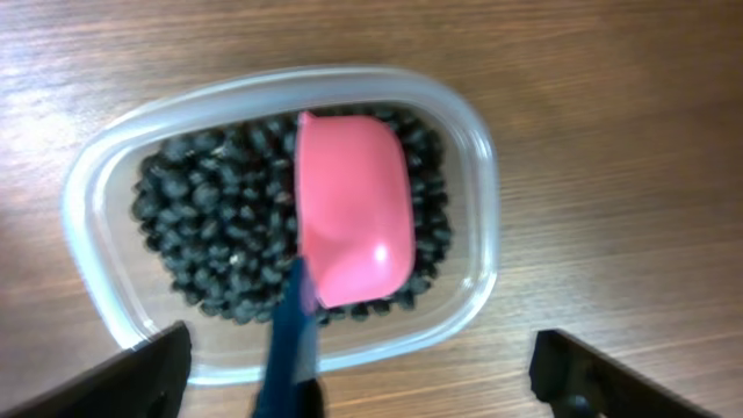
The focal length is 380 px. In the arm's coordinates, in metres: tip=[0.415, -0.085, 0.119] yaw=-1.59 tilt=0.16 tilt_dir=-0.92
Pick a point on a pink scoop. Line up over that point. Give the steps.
Pink scoop: at (356, 239)
Spot straight below the gripper: (354, 273)
Error right in the picture ≈ 0.002 m
Error up in the picture ≈ 0.012 m
Picture right, in the arm's axes = (cos(yaw), sin(yaw)) = (cos(-1.59), sin(-1.59)) = (-0.019, -1.000)
Picture up, in the arm's axes = (-sin(yaw), cos(yaw)) = (1.000, -0.019)
Move = error right · picture right + error up · picture up = 0.002 · (-0.019, -1.000) + 0.012 · (1.000, -0.019) = (0.012, -0.002) m
New position = tip + move = (0.415, -0.085) + (0.012, -0.002) = (0.427, -0.087) m
Distance to move = √(0.012² + (-0.002)²) = 0.012 m
Already lined up (within 0.02 m)? 0.012 < 0.02, so yes
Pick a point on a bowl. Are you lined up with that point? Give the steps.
Bowl: at (124, 274)
Spot straight below the gripper: (354, 273)
Error right in the picture ≈ -0.090 m
Error up in the picture ≈ -0.011 m
Picture right, in the arm's axes = (cos(yaw), sin(yaw)) = (cos(-1.59), sin(-1.59)) = (-0.019, -1.000)
Picture up, in the arm's axes = (-sin(yaw), cos(yaw)) = (1.000, -0.019)
Move = error right · picture right + error up · picture up = -0.090 · (-0.019, -1.000) + (-0.011) · (1.000, -0.019) = (-0.009, 0.090) m
New position = tip + move = (0.415, -0.085) + (-0.009, 0.090) = (0.406, 0.005) m
Distance to move = √((-0.009)² + 0.090²) = 0.090 m
Lined up (within 0.02 m)? 0.090 ≥ 0.02, so no
